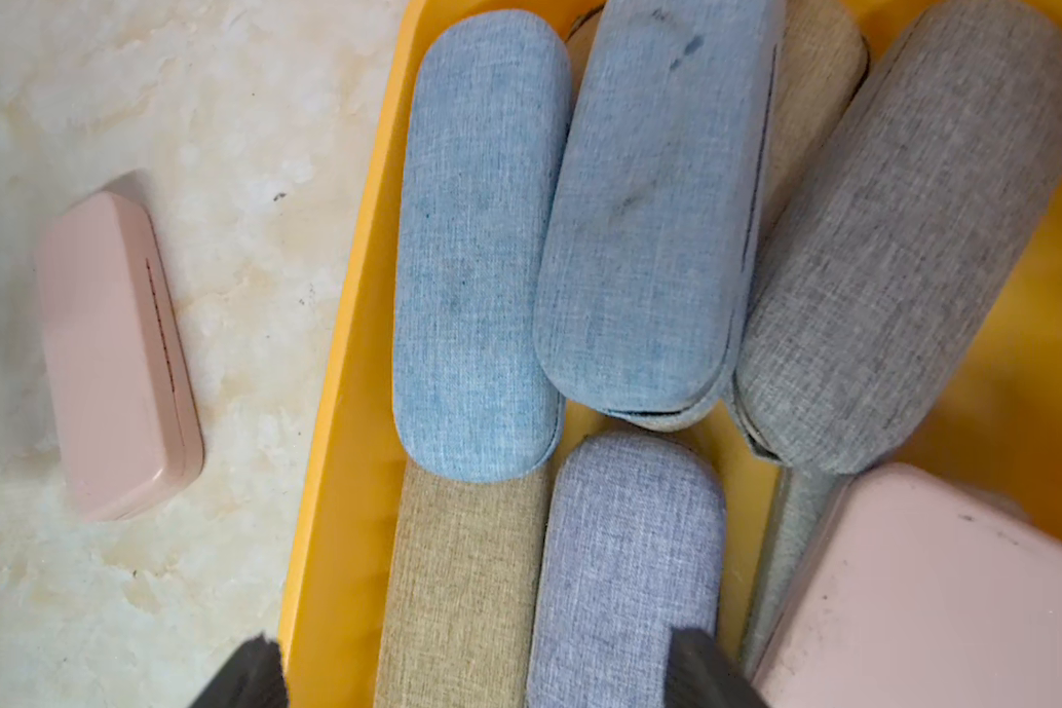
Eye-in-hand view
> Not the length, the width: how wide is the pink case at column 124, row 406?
About 3.1 inches.
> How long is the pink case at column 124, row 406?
About 6.8 inches.
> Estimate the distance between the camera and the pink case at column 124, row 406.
About 14.2 inches.
